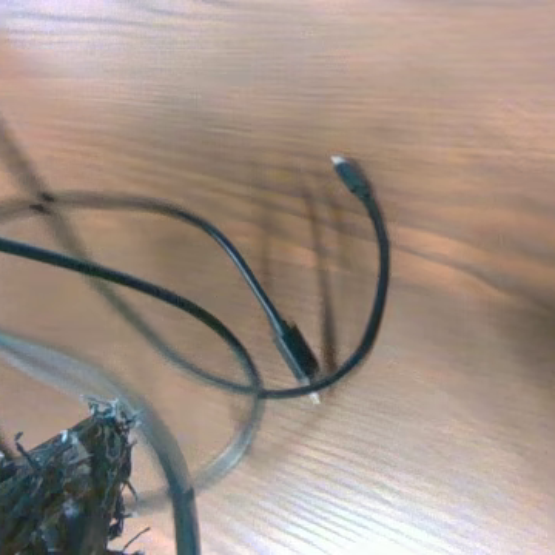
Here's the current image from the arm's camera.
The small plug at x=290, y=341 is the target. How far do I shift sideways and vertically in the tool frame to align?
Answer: left 3.1 cm and down 7.8 cm
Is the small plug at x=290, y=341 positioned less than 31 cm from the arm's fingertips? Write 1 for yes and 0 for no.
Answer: 1
